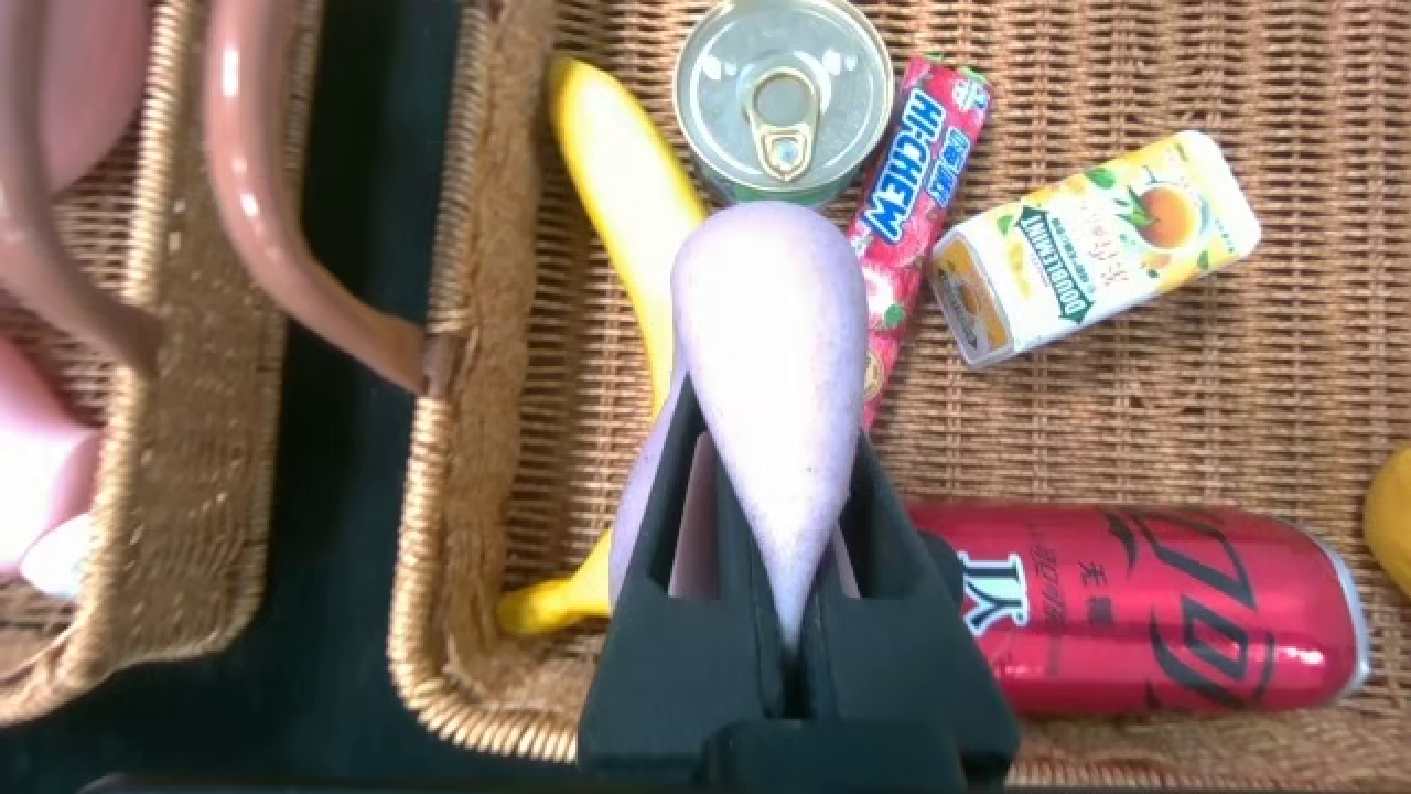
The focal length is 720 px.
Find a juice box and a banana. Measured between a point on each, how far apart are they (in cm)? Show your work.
Juice box: pixel (1094, 243), depth ≈ 20.2 cm
Banana: pixel (607, 199), depth ≈ 20.6 cm
Gap across the image ≈ 14.0 cm
Depth gap = 20.6 - 20.2 = 0.4 cm
Total distance = √(gap across the image² + depth gap²) = √(14.0² + 0.4²) = 14.0 cm
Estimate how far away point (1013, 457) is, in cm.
24.0
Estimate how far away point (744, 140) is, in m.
0.197
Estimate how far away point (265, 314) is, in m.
0.234
